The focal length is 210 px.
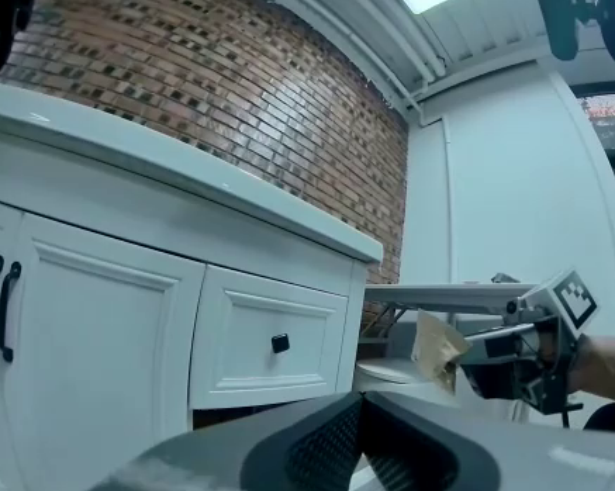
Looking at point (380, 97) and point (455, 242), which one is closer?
point (455, 242)

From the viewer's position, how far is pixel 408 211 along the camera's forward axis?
1387 millimetres

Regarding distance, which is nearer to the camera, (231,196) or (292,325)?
(231,196)

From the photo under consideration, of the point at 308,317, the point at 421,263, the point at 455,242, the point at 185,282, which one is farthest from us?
the point at 421,263

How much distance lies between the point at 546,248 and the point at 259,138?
1428 millimetres

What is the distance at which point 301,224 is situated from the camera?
377mm

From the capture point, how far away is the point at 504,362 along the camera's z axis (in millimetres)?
131

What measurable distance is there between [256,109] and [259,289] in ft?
2.928

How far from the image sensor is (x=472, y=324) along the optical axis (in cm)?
82.1

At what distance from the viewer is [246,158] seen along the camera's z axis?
2.825 feet

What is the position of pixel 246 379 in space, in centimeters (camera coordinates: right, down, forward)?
(-11.2, 22.2, 32.1)

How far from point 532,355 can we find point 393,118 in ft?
6.185

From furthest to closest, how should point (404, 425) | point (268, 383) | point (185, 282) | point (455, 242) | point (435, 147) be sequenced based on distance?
point (435, 147) > point (455, 242) > point (268, 383) > point (185, 282) > point (404, 425)

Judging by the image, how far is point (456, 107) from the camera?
51.61 inches

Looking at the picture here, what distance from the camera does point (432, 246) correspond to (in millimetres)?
1161

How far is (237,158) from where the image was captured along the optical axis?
0.838 m

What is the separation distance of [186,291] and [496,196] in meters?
1.429

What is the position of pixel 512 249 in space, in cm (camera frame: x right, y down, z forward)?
(102.6, -2.0, 77.6)

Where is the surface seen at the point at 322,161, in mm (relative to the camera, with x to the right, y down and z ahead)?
(69, -431, 1071)

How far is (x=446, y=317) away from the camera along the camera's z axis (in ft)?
3.085

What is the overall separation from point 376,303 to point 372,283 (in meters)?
0.127

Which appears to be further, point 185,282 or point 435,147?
point 435,147

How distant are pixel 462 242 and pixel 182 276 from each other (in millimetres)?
1275
